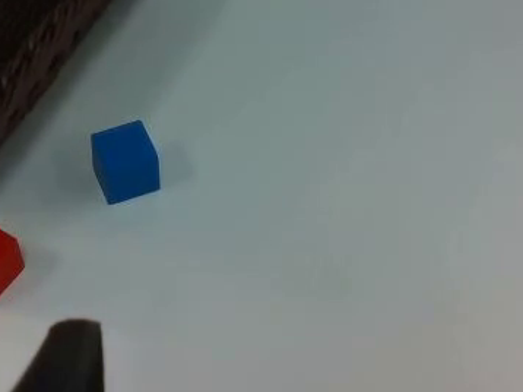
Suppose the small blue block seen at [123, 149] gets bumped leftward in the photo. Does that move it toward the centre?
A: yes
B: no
B
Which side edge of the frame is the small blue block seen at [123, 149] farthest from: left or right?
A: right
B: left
A
